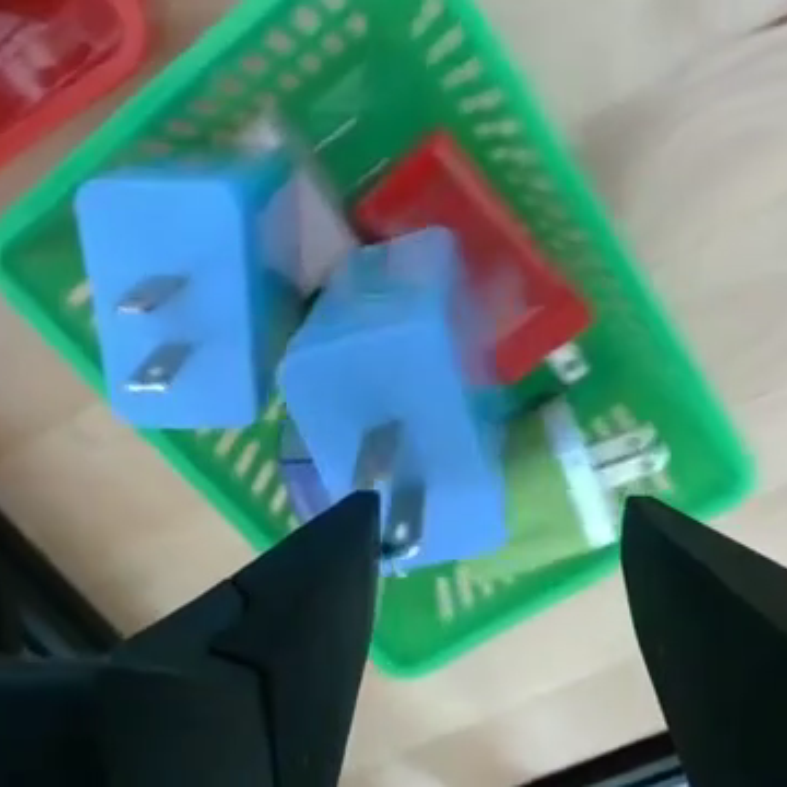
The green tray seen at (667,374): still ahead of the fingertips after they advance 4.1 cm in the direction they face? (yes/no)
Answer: Yes
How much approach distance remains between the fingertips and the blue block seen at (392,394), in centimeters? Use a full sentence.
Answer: The remaining forward travel before the fingers are even with the blue block seen at (392,394) is 2.2 cm.
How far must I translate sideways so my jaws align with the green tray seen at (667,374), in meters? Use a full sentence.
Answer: The side offset from the fingertips to the green tray seen at (667,374) works out to 0.045 m right.
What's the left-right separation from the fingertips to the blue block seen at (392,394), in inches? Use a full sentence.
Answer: In the left-right direction, the blue block seen at (392,394) is displaced from the claw by 0.7 in left.
